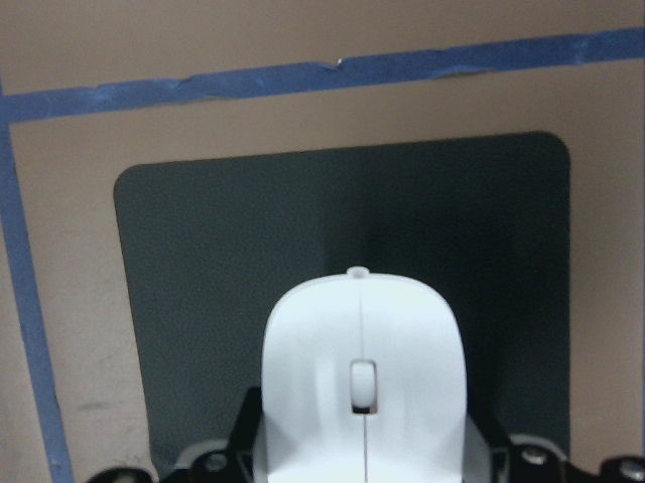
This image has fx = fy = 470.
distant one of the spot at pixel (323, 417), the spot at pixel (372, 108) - The spot at pixel (372, 108)
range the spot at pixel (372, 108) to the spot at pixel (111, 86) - 9.6 cm
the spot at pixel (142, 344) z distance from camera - 18.5 cm
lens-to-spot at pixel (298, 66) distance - 16.5 cm
